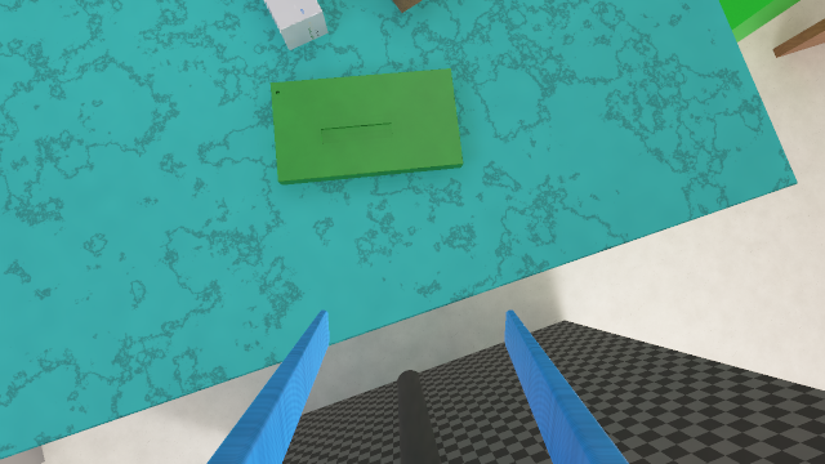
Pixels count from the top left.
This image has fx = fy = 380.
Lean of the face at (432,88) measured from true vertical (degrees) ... 90°
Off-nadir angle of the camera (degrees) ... 7°
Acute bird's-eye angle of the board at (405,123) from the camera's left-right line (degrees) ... 6°
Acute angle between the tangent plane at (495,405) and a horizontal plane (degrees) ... 90°
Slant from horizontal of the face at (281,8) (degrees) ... 0°
